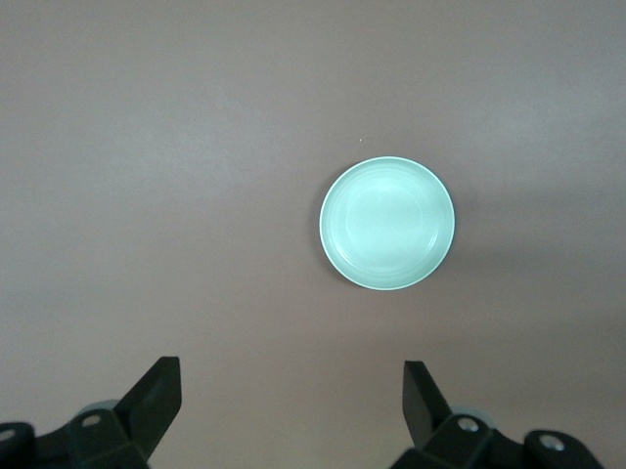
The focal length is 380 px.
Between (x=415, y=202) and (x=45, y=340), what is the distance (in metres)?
0.596

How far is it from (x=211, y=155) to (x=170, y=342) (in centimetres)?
29.0

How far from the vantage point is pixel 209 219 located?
543 mm

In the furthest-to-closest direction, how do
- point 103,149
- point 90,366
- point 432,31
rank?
point 90,366, point 103,149, point 432,31

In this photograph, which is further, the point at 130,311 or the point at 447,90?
the point at 130,311

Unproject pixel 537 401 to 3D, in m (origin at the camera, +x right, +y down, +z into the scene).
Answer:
(0.328, 0.239, 0.558)

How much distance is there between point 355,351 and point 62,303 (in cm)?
44.9

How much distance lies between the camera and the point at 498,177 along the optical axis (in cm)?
51.5

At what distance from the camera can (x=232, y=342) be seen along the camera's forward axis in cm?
56.9

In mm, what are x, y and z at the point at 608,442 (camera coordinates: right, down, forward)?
(436, 301, 565)

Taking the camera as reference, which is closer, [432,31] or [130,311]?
[432,31]

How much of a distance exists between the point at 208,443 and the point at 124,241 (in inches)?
13.34

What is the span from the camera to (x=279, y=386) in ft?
1.887

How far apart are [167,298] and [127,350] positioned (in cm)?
10.8

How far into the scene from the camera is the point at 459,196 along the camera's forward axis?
523 millimetres

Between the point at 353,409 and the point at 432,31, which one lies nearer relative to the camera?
the point at 432,31

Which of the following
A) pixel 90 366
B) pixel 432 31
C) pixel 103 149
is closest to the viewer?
pixel 432 31

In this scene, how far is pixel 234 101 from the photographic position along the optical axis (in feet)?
1.694

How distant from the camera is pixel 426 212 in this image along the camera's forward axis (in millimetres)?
522

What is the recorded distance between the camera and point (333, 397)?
22.55 inches

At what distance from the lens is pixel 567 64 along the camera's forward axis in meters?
0.489

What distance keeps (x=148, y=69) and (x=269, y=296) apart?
1.169 ft

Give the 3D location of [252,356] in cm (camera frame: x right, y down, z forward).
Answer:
(-9.5, 17.6, 57.1)
